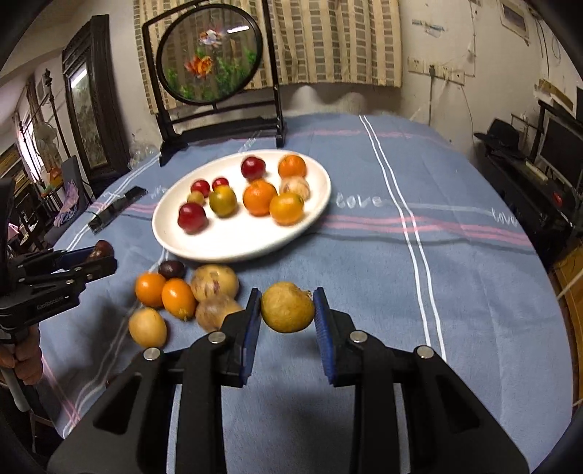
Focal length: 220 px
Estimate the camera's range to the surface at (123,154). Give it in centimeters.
121.4 centimeters.
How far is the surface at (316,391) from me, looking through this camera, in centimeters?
13.7 centimeters.
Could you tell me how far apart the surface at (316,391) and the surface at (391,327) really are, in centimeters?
8.2 centimeters.
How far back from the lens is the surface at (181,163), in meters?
0.485 meters.
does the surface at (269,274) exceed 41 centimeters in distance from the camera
Nope.
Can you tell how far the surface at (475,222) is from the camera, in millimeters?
225 millimeters.
